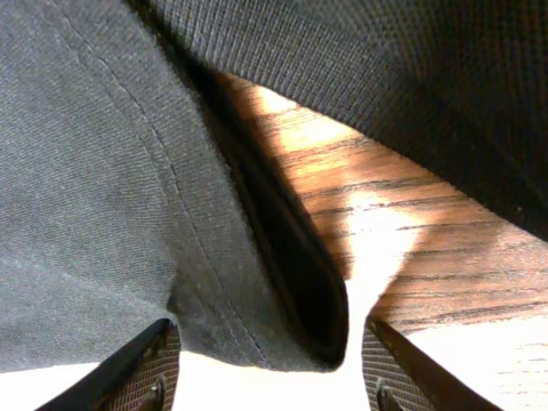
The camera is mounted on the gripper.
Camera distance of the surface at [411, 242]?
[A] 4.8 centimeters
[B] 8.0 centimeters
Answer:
B
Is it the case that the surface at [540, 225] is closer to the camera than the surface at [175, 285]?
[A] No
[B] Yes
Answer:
B
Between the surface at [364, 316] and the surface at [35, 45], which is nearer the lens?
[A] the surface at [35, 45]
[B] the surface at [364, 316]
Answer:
A
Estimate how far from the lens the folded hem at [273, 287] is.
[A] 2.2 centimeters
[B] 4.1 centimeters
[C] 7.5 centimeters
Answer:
C
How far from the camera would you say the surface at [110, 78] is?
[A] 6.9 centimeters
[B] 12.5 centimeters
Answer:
A
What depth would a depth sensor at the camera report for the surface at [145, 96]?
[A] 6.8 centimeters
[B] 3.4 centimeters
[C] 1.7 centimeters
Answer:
A
